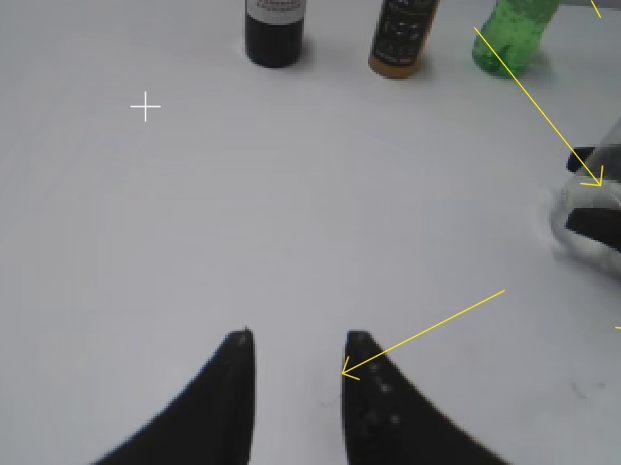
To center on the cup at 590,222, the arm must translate right.
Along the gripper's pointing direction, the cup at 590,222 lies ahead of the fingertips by 0.252 meters.
